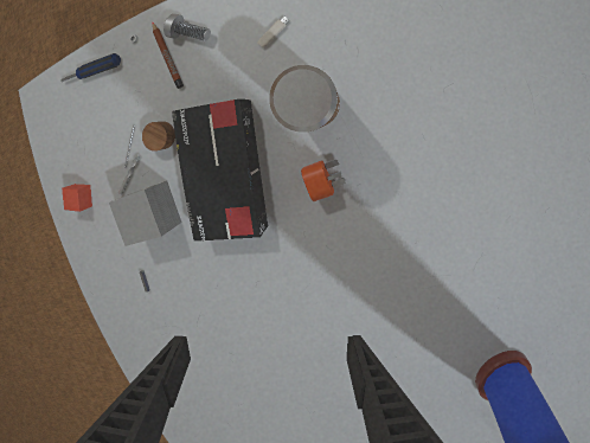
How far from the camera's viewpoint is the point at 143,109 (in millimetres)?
419

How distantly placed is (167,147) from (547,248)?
1.673ft

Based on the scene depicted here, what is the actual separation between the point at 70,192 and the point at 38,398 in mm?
2211

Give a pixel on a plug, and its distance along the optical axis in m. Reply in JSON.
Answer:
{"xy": [320, 179], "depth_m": 0.375}

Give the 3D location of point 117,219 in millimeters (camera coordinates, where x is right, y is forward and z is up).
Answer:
(-216, 404, 0)

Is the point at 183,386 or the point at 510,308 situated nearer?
the point at 510,308

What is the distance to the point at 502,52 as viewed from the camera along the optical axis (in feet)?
1.111

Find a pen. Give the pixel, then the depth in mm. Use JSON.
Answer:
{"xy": [167, 57], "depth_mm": 387}

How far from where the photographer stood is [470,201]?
396 millimetres

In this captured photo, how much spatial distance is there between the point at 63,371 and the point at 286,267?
183.2 centimetres

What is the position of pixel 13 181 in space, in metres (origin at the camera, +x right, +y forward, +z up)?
(-1.259, 1.265, 0.157)

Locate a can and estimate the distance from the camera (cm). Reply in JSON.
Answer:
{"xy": [303, 98], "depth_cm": 26.2}

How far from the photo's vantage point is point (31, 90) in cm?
43.4

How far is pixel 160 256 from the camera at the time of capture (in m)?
0.476

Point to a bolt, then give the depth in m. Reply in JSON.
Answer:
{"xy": [179, 27], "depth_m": 0.363}

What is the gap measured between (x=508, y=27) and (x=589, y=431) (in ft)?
2.537

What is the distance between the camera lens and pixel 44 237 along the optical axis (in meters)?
1.314

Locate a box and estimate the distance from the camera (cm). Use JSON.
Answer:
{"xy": [220, 171], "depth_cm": 38.3}

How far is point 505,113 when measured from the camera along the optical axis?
0.359 meters

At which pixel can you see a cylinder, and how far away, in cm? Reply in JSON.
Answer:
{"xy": [158, 135], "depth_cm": 40.2}

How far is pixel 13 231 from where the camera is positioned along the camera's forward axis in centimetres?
134.4
